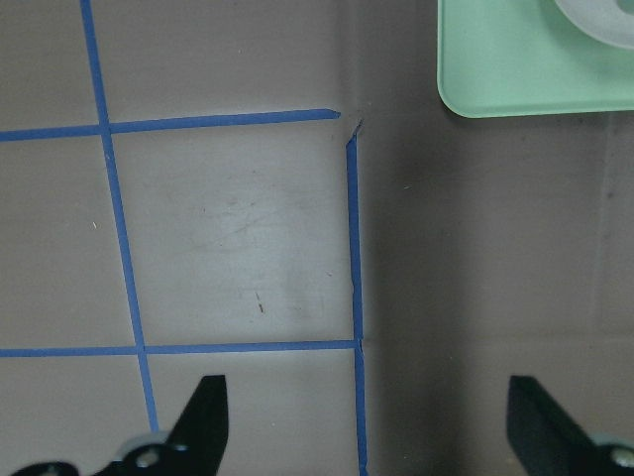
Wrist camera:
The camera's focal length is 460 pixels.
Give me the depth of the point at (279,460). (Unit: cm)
approx. 54.3 centimetres

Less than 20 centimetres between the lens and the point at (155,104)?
no

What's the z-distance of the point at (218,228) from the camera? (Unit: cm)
approx. 47.3 centimetres

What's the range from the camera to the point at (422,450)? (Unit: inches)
approx. 20.8 inches

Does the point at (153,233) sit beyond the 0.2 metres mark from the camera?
yes

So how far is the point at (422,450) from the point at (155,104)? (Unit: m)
approx. 0.469 metres

